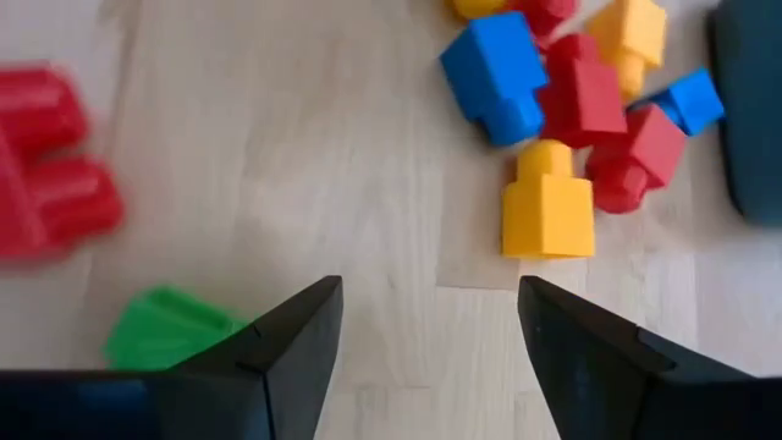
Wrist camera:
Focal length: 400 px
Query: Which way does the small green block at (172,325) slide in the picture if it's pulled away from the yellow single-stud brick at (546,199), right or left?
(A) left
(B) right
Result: (A) left
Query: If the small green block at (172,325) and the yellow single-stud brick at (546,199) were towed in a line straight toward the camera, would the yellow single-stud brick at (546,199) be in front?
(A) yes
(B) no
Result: (B) no
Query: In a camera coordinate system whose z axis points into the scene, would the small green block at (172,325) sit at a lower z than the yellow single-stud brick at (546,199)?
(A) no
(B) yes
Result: (B) yes
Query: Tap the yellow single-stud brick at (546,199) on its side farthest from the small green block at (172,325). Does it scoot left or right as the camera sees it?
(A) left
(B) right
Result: (A) left
